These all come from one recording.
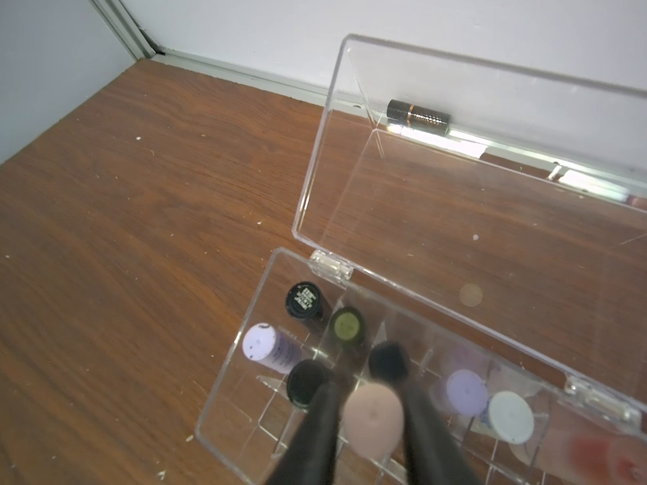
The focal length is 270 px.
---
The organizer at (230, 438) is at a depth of 20cm.
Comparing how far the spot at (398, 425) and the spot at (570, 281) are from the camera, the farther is the spot at (570, 281).
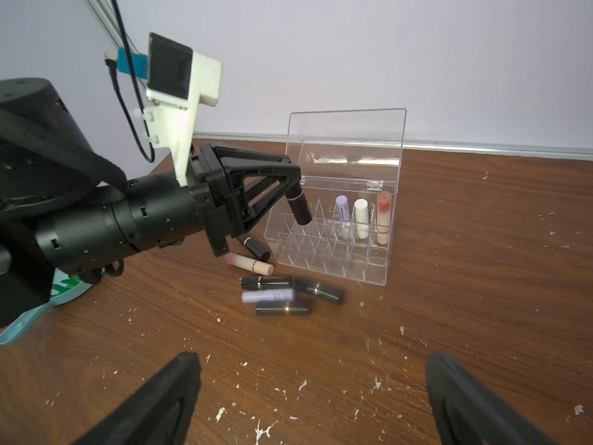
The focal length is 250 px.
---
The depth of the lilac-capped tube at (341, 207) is 37cm.
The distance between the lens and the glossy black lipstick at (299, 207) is 28cm.
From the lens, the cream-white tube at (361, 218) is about 37cm away.
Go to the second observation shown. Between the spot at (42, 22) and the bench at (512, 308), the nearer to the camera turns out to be the bench at (512, 308).
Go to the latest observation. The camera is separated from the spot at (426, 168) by 49cm.
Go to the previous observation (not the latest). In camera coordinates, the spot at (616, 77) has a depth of 18cm.
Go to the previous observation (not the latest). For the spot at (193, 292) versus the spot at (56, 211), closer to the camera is the spot at (193, 292).
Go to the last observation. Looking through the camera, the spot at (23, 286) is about 18cm away.
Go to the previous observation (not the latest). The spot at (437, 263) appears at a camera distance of 24cm.
